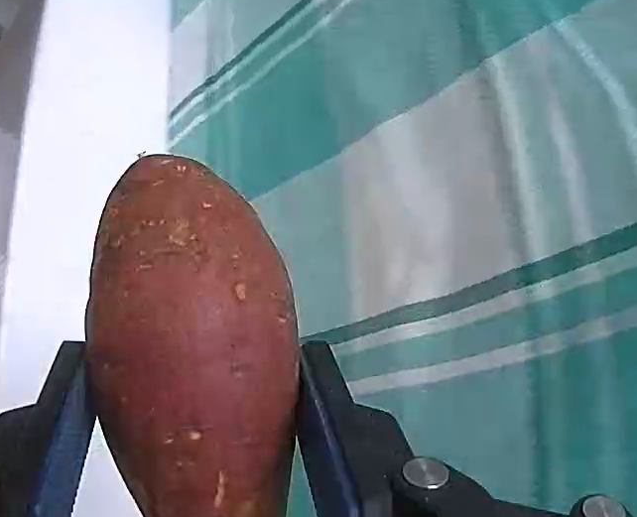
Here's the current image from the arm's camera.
> Which is more close to camera, the surface at 586,66 or the reddish sweet potato at pixel 194,371?
the reddish sweet potato at pixel 194,371
> Depth of the surface at 405,8 from the viewer?
246 millimetres
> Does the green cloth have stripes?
Yes, the green cloth has stripes.
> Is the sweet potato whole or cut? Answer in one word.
Whole
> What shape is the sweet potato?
Elongated oval with tapered ends
